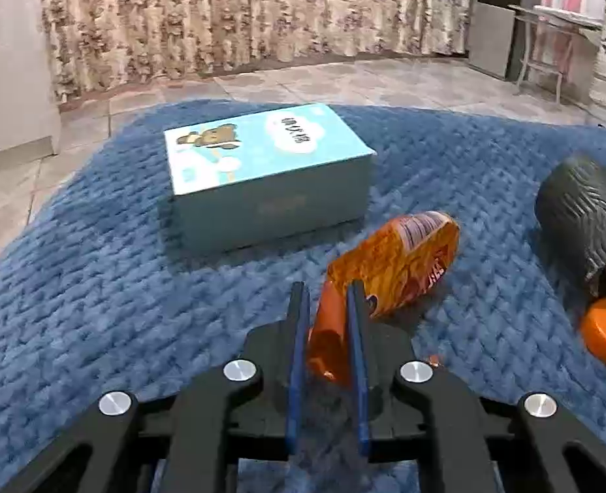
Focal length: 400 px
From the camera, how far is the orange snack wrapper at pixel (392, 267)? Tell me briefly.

Around 144 millimeters.

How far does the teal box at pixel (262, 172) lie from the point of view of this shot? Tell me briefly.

202 millimeters.

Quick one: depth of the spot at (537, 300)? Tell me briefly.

Estimated at 191 millimeters.

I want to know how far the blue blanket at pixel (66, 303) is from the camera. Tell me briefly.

Depth: 184 millimeters.

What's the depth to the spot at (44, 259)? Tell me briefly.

Somewhere near 207 millimeters.

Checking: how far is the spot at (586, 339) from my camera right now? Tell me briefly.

Depth: 165 millimeters.

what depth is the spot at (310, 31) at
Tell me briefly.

Its depth is about 2221 millimeters.

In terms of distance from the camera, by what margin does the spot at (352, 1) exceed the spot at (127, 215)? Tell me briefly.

It's 1940 millimeters farther away.

